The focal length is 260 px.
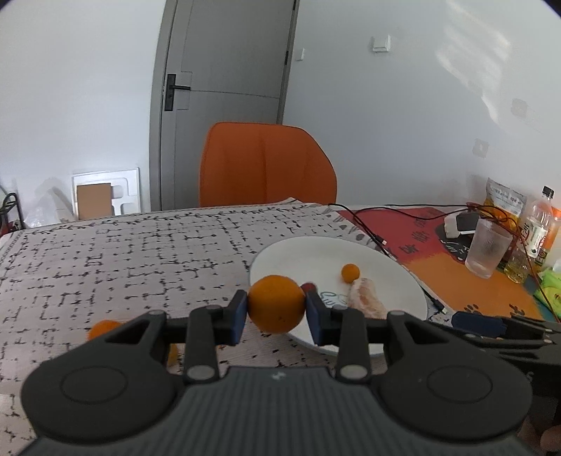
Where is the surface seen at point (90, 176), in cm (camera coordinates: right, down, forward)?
(-117.1, -35.7, 129.2)

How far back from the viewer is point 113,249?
330mm

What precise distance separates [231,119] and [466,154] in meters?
1.391

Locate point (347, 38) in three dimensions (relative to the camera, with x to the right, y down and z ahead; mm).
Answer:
(357, -1009, 1033)

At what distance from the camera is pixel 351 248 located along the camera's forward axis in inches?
14.28

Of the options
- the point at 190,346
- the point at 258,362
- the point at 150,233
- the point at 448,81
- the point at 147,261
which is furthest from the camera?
the point at 448,81

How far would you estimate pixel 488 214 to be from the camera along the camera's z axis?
54.1 cm

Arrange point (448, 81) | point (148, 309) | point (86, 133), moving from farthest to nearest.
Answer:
point (86, 133)
point (448, 81)
point (148, 309)

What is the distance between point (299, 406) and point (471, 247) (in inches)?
21.68

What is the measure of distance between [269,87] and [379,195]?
1.091 m

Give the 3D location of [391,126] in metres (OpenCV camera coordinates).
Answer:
(0.469, -0.447, 0.941)

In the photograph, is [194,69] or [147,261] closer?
[147,261]

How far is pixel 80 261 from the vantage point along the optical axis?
0.955 feet

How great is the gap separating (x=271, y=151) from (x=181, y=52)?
42.44 inches

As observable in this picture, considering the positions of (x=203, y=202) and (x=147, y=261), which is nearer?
(x=147, y=261)

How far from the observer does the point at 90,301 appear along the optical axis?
23.2 centimetres

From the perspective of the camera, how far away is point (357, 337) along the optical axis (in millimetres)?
78

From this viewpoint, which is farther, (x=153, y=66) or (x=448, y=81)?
(x=153, y=66)

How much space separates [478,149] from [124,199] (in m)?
1.833

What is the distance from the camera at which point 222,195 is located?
689 millimetres

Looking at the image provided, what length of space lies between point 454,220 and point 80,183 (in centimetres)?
185.3

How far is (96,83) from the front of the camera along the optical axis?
1067 mm

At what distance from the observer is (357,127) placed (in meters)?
1.122
